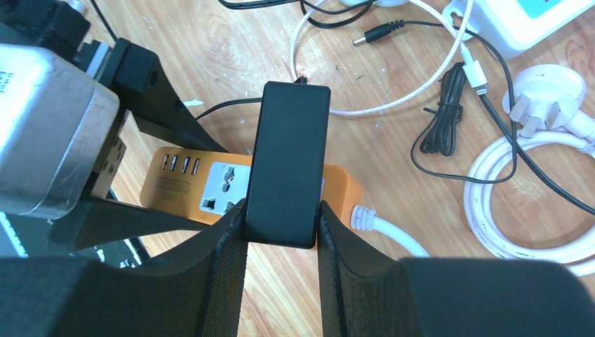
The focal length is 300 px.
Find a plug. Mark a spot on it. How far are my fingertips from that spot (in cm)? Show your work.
Where the fingertips would meet: pixel (282, 206), depth: about 14.9 cm
Plug: pixel (550, 86), depth: about 16.6 cm
Forward = object depth - fingertip depth = 16.6 - 14.9 = 1.7 cm
Right of the fingertips: about 14.8 cm
Down from the fingertips: about -6.4 cm
Straight-line distance = sqrt(forward^2 + right^2 + down^2) = sqrt(1.7^2 + 14.8^2 + (-6.4)^2) = 16.2 cm
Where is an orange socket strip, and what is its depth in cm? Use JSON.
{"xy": [174, 186], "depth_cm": 21.2}
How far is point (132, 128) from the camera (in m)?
0.271
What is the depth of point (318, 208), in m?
0.122
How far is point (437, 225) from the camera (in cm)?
21.7
